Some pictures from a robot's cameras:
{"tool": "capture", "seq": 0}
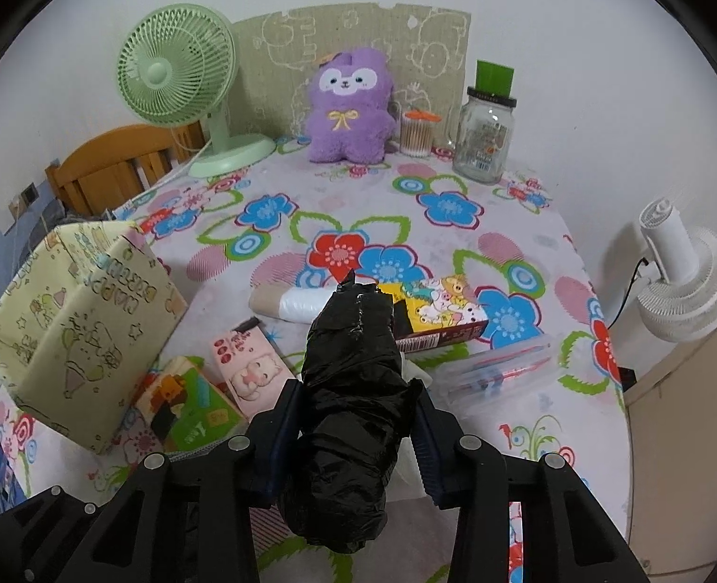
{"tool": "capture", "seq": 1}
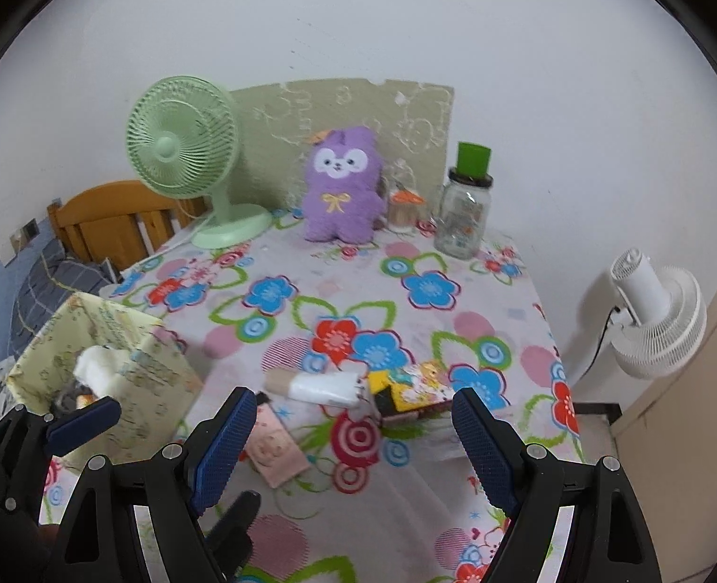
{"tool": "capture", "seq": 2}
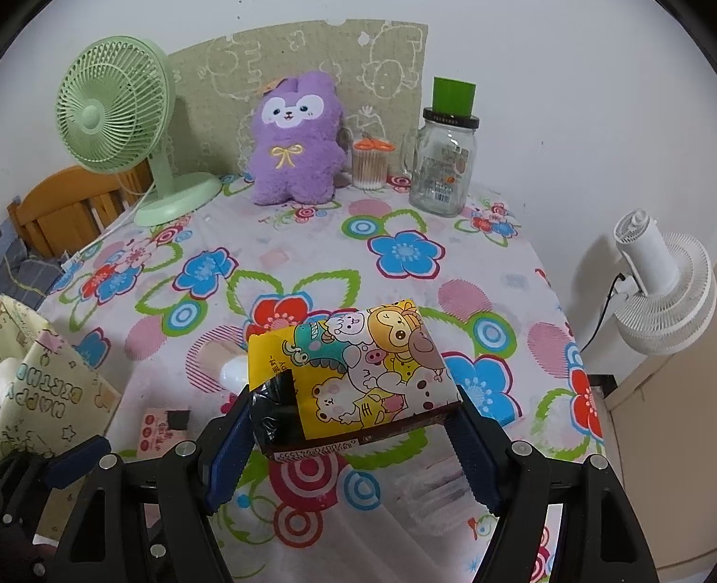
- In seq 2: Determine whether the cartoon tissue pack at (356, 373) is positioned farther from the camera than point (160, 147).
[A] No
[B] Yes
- [A]
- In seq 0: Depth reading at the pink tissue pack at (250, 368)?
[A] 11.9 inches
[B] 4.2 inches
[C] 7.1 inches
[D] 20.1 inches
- [C]
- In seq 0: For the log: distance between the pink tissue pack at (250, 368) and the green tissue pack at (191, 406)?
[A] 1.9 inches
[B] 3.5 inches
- [A]
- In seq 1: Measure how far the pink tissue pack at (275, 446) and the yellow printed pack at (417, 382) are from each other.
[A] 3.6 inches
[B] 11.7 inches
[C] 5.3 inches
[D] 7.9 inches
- [C]
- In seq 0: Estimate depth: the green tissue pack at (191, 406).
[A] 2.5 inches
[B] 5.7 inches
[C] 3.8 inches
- [B]
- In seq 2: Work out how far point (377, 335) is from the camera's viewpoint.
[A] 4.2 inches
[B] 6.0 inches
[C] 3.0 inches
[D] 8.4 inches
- [A]
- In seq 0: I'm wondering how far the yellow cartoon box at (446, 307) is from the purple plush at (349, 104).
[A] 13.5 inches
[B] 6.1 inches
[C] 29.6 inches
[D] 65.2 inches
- [A]
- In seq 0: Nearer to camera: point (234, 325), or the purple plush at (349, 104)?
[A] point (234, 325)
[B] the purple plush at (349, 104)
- [A]
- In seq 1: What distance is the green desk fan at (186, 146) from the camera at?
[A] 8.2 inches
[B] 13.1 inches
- [B]
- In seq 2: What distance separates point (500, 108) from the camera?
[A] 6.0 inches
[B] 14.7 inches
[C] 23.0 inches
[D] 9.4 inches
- [B]
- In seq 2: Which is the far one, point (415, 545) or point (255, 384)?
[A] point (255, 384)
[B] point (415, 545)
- [B]
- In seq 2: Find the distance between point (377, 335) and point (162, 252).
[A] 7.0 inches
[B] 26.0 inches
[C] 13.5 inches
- [C]
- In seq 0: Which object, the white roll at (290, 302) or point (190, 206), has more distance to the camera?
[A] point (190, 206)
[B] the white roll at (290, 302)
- [A]
